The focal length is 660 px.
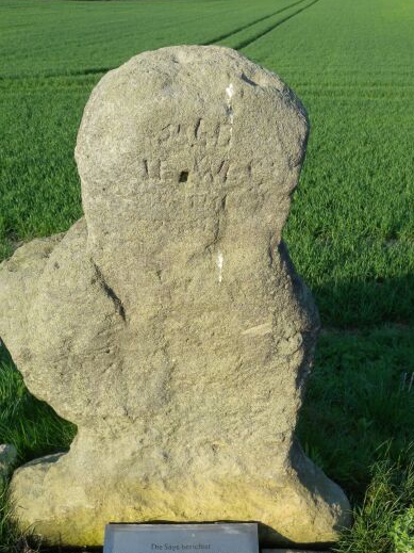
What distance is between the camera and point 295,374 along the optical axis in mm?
2772

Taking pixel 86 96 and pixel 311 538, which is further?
pixel 86 96

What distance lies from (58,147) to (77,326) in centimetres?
902

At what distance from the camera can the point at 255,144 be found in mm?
2347

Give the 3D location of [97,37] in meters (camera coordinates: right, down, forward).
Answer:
(-4.27, -9.29, 26.29)

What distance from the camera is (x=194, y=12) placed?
128 ft

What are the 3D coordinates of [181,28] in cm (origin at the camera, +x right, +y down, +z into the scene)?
(-116, -1134, 3078)

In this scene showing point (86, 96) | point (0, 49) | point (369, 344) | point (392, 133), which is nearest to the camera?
point (369, 344)

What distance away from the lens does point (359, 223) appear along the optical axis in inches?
302

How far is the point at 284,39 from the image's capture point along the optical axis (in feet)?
90.2

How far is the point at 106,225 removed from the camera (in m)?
2.48

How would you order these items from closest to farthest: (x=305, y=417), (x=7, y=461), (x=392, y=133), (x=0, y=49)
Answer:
(x=7, y=461) < (x=305, y=417) < (x=392, y=133) < (x=0, y=49)

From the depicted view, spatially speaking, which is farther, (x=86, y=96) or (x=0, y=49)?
(x=0, y=49)

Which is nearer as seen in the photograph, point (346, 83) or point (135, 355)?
point (135, 355)

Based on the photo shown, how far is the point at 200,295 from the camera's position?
2623 mm

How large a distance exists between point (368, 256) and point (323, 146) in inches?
213

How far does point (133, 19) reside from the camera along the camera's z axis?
33.7 metres

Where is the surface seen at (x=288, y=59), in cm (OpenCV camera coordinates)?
(271, -717, 2213)

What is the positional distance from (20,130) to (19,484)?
33.2 feet

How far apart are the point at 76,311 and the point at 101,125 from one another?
2.46ft

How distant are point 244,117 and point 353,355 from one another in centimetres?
322

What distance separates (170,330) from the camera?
272cm

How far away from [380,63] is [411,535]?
842 inches
